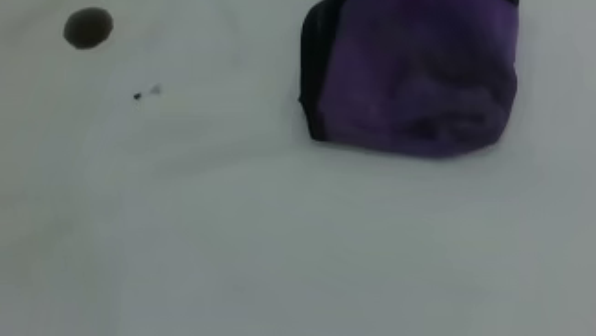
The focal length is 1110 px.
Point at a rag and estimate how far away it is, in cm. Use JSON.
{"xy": [417, 63], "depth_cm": 56.7}
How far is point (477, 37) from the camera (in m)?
0.56
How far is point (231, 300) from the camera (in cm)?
53.0
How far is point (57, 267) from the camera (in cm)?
54.8
